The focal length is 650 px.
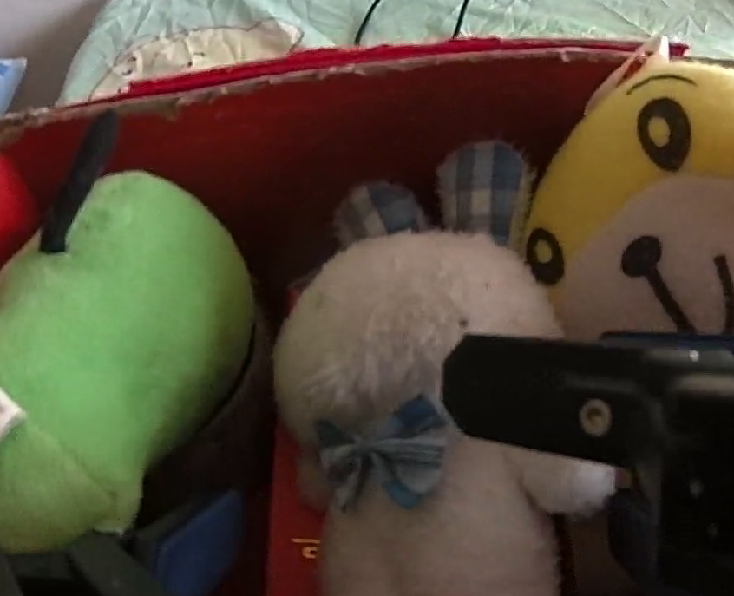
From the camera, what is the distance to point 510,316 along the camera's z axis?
151mm

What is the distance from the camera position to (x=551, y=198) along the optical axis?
189 millimetres

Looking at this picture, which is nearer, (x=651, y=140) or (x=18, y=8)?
(x=651, y=140)

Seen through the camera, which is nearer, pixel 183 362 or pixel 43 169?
pixel 183 362

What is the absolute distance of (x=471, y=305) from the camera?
150 millimetres

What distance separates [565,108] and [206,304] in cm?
13.3

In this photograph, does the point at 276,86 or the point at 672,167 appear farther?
the point at 276,86

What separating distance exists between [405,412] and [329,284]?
38mm

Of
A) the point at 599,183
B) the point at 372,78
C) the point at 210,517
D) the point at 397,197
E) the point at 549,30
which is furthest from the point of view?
the point at 549,30

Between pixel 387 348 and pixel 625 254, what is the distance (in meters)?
0.069

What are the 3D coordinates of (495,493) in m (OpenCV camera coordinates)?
(0.029, 0.044, 0.140)

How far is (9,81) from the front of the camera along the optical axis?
48.9cm

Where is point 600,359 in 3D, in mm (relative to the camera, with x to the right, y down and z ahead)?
(33, 9, 87)

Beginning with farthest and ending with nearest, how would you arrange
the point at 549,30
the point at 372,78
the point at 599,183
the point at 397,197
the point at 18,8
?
the point at 18,8, the point at 549,30, the point at 397,197, the point at 372,78, the point at 599,183

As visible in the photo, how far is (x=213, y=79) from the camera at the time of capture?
7.53 inches

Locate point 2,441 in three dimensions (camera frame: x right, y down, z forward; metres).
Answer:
(-0.075, 0.027, 0.114)

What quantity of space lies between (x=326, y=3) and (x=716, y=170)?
1.303 feet

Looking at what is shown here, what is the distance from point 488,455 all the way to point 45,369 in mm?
102

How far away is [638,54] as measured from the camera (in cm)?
18.4

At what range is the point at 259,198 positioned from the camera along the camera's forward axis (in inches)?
8.86

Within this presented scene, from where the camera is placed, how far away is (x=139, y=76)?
0.424 meters

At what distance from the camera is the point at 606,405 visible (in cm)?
8.4

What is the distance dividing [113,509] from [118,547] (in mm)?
39
